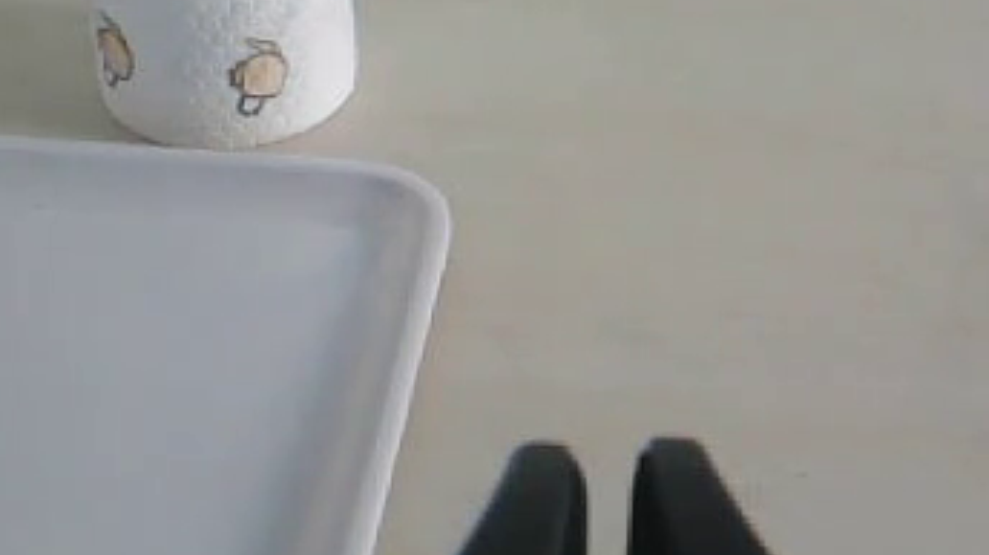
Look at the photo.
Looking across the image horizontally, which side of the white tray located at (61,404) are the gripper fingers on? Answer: right
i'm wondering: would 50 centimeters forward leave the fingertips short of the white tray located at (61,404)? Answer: no
